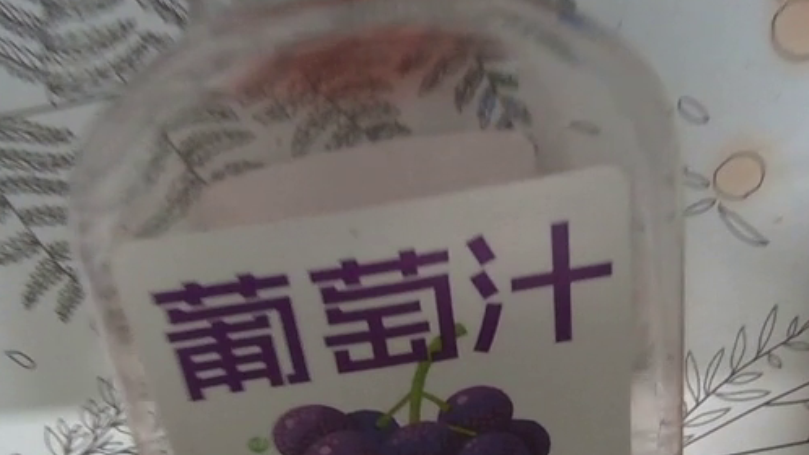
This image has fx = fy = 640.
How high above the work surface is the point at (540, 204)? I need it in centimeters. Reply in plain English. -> Its height is 4.2cm.
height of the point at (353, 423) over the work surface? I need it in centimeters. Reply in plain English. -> It's 4.1cm up.
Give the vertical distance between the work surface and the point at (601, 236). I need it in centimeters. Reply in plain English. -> Its height is 4.2cm.
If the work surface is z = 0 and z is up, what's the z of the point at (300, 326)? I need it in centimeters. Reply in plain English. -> Its height is 4.2cm.
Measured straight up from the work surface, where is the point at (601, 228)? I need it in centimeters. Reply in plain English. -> Its height is 4.2cm.
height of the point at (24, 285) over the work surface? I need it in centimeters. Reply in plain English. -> It's 0.0cm up.
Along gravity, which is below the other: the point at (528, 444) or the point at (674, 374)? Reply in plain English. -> The point at (674, 374) is lower.
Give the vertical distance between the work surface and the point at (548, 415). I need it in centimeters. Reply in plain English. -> Its height is 4.1cm.
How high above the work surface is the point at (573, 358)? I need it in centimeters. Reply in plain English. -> Its height is 4.2cm.
